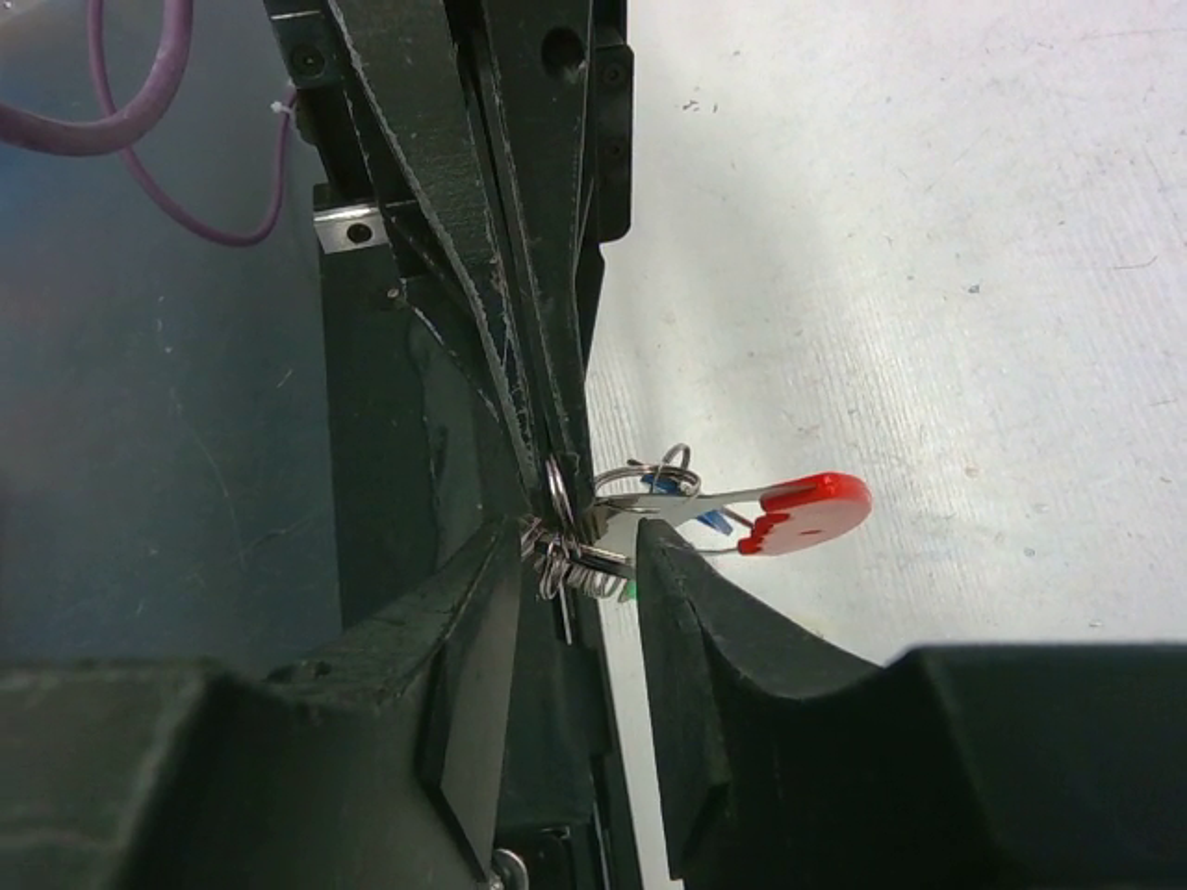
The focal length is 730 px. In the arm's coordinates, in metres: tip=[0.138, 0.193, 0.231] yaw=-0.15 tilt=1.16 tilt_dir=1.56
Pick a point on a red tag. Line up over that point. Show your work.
Red tag: pixel (809, 514)
Going straight down, the gripper lands at: (578, 536)
Error right in the image ≈ 0.046 m
Error up in the image ≈ 0.008 m
Image right, in the arm's axes = (cos(yaw), sin(yaw)) = (cos(-0.15), sin(-0.15)) = (0.989, -0.149)
Image up, in the arm's axes = (-sin(yaw), cos(yaw)) = (0.149, 0.989)
Move = error right × image right + error up × image up = 0.046 × (0.989, -0.149) + 0.008 × (0.149, 0.989) = (0.047, 0.001) m
New position = tip + move = (0.138, 0.193) + (0.047, 0.001) = (0.185, 0.194) m
Distance to move = √(0.047² + 0.001²) = 0.047 m
Lined up already (within 0.02 m)? 0.047 ≥ 0.02, so no
